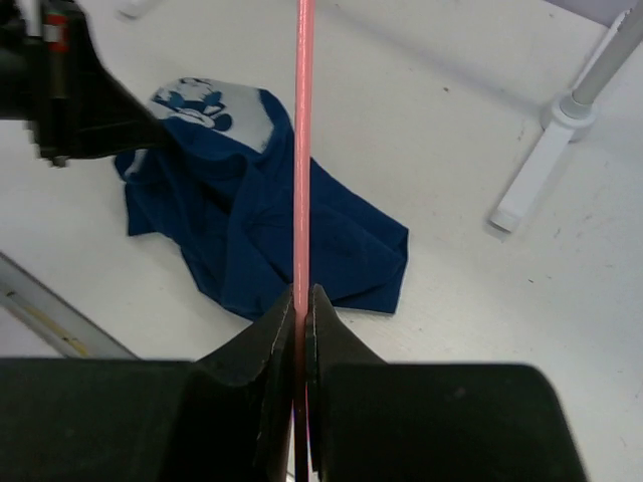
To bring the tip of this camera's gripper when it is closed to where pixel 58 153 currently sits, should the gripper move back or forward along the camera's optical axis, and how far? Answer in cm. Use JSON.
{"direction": "forward", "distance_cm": 11.8}

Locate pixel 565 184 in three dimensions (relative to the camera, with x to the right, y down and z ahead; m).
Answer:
(0.292, -0.075, 0.468)

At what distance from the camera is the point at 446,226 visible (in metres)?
0.454

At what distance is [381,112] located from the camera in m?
0.507

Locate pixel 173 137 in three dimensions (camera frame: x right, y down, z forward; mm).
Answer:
(-131, -97, 346)

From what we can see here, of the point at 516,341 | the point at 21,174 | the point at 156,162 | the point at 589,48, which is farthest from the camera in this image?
the point at 589,48

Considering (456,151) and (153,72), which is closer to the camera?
(456,151)

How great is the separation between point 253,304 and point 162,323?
0.398ft

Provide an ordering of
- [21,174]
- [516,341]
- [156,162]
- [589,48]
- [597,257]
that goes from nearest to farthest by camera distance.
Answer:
[156,162] < [516,341] < [597,257] < [21,174] < [589,48]

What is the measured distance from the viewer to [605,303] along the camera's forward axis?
0.421m

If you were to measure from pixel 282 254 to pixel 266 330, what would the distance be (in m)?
0.285

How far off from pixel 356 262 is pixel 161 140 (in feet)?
0.693

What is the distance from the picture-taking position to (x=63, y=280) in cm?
44.3

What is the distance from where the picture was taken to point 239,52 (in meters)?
0.545

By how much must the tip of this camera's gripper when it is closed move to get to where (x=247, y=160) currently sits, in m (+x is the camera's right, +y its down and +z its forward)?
(-0.063, -0.097, 0.216)

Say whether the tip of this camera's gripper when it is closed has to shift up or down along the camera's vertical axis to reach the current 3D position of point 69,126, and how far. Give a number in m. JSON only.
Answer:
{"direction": "up", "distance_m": 0.100}

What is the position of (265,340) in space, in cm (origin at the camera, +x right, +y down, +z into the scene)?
(-1.3, 2.1, 8.9)

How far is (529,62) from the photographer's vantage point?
1.731 ft

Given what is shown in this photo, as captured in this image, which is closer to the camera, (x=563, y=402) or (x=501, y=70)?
(x=563, y=402)

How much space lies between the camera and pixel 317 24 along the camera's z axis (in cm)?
55.8

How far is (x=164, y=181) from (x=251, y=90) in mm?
146

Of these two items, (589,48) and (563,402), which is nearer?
(563,402)

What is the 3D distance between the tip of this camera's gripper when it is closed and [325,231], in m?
0.249

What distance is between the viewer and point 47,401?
0.108 ft

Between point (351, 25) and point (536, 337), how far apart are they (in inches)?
18.63

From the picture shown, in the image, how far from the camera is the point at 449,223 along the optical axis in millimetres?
456

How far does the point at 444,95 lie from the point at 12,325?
582 mm
